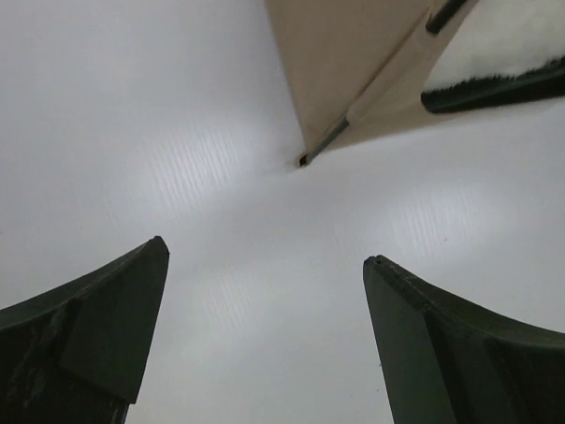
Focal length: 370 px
In terms of distance to the camera, between the point at (518,316) and the point at (172,7) the larger belongs to the point at (518,316).
The range from the camera to the point at (272,285) is 14.6 inches.
Relative to the camera, the point at (94,149) is deeper than the point at (50,368) by 10.5 inches.
The point at (361,362) and the point at (50,368) are 14.5 inches apart.
The z-distance from the camera to the point at (361,362) is 15.5 inches.
Seen from the camera, the point at (424,210) lies at a depth of 14.8 inches.
